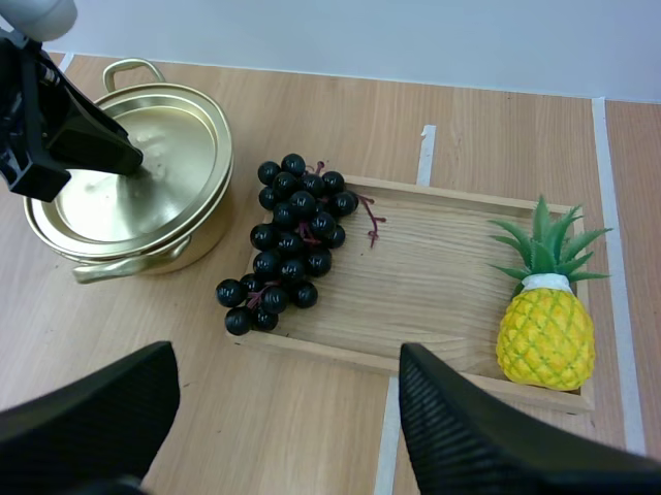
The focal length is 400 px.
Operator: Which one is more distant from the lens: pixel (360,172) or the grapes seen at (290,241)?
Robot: pixel (360,172)
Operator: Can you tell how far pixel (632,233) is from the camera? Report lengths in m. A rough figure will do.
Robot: Looks like 0.34 m.
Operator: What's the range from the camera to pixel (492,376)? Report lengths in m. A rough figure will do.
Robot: 0.29 m from the camera.
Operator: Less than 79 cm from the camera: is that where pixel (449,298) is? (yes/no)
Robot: yes
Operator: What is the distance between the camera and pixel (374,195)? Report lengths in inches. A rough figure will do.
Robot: About 14 in from the camera.
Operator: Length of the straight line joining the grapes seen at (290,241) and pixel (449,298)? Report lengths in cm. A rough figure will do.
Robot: Just about 13 cm.
